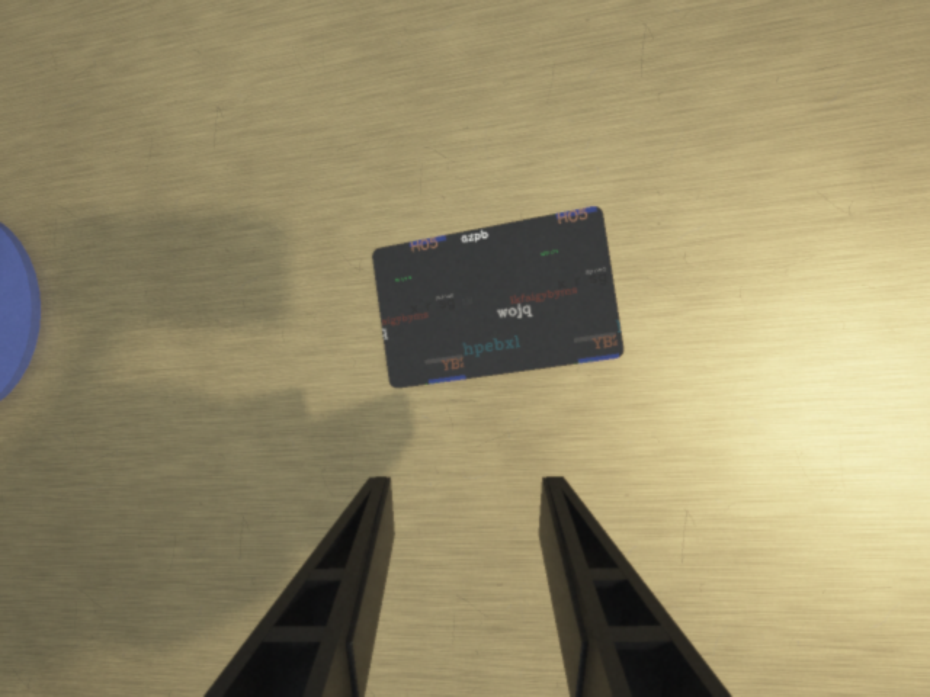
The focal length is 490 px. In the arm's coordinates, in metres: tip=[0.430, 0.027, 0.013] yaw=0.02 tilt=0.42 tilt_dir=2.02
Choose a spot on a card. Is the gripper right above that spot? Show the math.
Card: pixel (499, 299)
Where the gripper would land: (506, 441)
Offset right in the picture ≈ -0.002 m
Offset up in the picture ≈ 0.051 m
Picture right, in the arm's axes = (cos(yaw), sin(yaw)) = (cos(0.02), sin(0.02)) = (1.000, 0.020)
Picture up, in the arm's axes = (-sin(yaw), cos(yaw)) = (-0.020, 1.000)
Move = offset right · picture right + offset up · picture up = -0.002 · (1.000, 0.020) + 0.051 · (-0.020, 1.000) = (-0.003, 0.051) m
Goal = tip + move = (0.430, 0.027) + (-0.003, 0.051) = (0.427, 0.078) m
Length of the move = √((-0.003)² + 0.051²) = 0.051 m
Lined up (within 0.02 m)? 0.051 ≥ 0.02, so no
